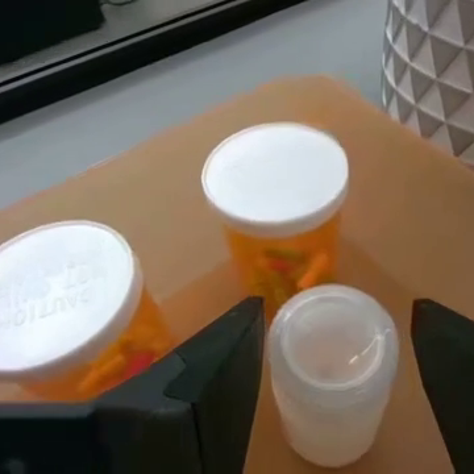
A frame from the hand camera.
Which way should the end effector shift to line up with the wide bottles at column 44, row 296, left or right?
Left
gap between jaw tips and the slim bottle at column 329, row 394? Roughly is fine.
2 cm
